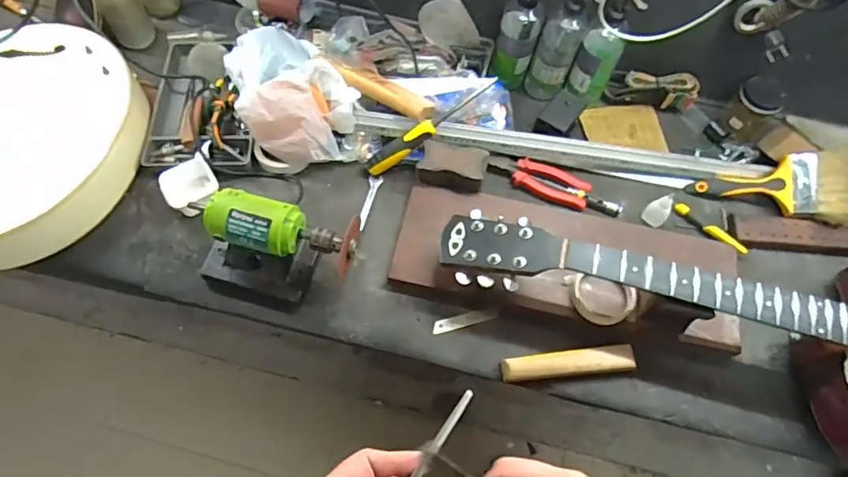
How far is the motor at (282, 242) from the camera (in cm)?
72.0
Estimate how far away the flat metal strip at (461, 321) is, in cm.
75.1
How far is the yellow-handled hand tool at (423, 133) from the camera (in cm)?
82.1
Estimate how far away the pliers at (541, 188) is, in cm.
85.0
